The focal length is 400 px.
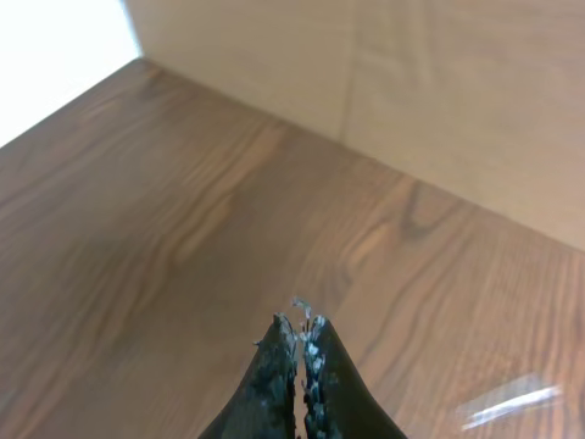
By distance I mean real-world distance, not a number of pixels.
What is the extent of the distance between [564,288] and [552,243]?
6.2cm

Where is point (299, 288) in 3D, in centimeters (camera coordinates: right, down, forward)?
(0.8, 7.8, 44.9)

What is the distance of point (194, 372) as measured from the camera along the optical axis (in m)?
0.394

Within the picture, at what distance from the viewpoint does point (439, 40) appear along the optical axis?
1.295 feet

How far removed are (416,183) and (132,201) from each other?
382 mm

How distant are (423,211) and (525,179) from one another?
0.399 feet

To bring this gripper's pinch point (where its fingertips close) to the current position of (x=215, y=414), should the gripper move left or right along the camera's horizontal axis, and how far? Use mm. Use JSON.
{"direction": "left", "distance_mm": 73}

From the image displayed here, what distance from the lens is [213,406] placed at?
375 mm

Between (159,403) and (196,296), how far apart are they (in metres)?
0.111

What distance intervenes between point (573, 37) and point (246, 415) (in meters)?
0.407

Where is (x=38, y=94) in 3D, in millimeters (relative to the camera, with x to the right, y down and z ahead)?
(-378, -186, 584)

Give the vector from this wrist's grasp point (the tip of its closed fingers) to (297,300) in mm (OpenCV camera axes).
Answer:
(6, 55, 345)

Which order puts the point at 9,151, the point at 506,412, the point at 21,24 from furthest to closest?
the point at 9,151, the point at 21,24, the point at 506,412

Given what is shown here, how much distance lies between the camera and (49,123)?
60.5 cm

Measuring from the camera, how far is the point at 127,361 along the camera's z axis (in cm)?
39.9

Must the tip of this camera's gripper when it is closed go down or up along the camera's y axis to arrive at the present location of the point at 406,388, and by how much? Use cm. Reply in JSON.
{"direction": "down", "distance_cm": 13.1}

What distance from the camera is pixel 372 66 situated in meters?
0.459

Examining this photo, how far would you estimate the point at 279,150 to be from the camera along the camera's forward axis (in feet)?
1.890

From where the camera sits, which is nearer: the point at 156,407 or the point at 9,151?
the point at 156,407

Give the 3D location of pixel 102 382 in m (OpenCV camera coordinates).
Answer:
(-0.186, 0.159, 0.387)

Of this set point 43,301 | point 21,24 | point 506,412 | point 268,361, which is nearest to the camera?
point 268,361

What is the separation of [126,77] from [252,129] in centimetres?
26.1

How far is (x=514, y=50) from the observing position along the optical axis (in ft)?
1.186

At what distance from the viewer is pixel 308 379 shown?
0.073 meters

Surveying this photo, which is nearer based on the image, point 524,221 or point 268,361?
point 268,361

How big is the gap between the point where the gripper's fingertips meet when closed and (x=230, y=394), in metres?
0.322

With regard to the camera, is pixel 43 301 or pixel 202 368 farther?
pixel 43 301
